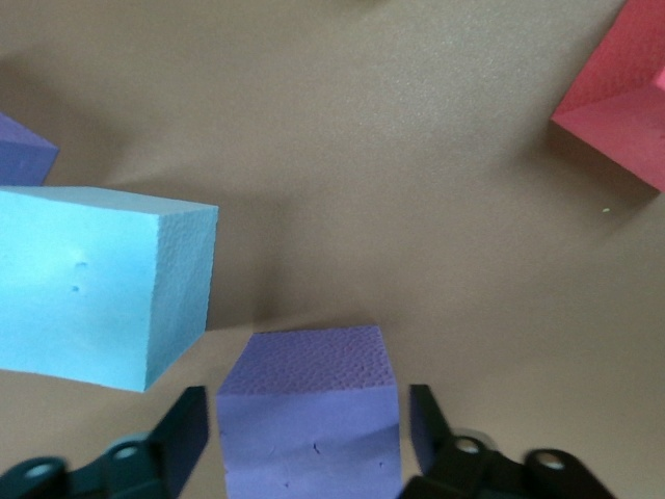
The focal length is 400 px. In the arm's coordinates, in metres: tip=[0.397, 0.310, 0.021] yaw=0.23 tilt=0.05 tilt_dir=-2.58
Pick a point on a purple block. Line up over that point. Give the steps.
Purple block: pixel (309, 417)
Going straight down, the gripper lands at: (308, 397)
Gap right in the image: about 0.004 m
Gap up in the image: about 0.012 m (measured parallel to the ground, though from here the point appears below the landing spot)
Image right, in the arm's axes = (cos(yaw), sin(yaw)) = (cos(0.23), sin(0.23)) = (0.974, 0.228)
Image up, in the arm's axes = (-sin(yaw), cos(yaw)) = (-0.228, 0.974)
Move = gap right * image right + gap up * image up = 0.004 * (0.974, 0.228) + 0.012 * (-0.228, 0.974) = (0.001, 0.013) m
Goal = tip + move = (0.397, 0.310) + (0.001, 0.013) = (0.398, 0.323) m
Distance to move = sqrt(0.001^2 + 0.013^2) = 0.013 m
Already lined up (within 0.02 m)? 0.013 < 0.02, so yes
